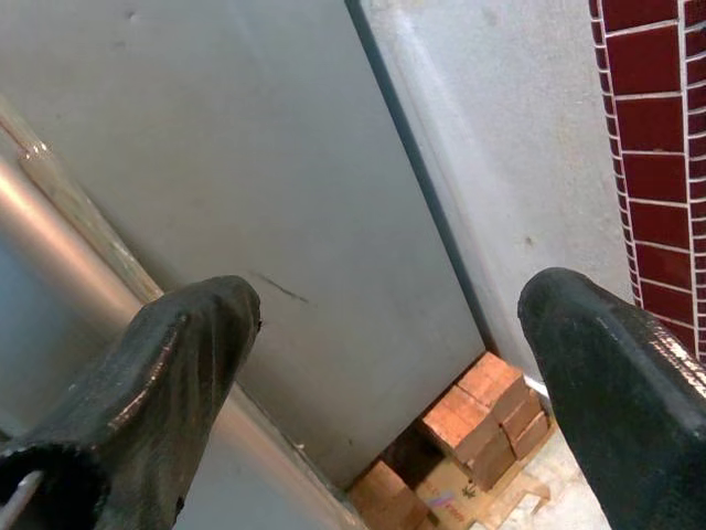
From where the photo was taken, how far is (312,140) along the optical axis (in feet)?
1.899

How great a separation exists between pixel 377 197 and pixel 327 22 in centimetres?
23.6

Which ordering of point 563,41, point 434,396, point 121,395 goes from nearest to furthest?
point 121,395
point 563,41
point 434,396

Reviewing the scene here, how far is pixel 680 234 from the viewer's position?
0.377m

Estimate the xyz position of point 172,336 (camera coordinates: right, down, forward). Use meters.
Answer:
(-0.029, 0.012, 0.070)

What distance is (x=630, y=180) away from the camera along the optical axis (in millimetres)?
385

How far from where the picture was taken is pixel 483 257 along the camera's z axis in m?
0.779

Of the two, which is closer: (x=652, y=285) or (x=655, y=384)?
(x=655, y=384)

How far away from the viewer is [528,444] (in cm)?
87.1

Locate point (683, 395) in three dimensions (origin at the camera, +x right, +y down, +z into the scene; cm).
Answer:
(4.5, 1.8, 6.0)

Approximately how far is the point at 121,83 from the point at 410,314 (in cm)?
51.6

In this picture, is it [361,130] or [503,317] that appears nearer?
[361,130]

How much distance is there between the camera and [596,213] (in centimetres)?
50.5

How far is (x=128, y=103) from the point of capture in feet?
1.521

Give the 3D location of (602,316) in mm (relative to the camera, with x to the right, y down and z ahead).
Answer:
(43, 9, 76)

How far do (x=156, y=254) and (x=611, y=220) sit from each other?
1.698ft

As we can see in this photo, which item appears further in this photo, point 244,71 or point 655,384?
point 244,71

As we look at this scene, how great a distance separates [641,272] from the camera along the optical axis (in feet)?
1.443

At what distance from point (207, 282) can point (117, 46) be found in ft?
1.527

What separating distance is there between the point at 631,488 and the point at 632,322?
2.5cm

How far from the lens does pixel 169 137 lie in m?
0.492

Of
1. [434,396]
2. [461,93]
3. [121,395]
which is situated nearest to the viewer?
[121,395]

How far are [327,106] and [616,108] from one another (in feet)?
1.125
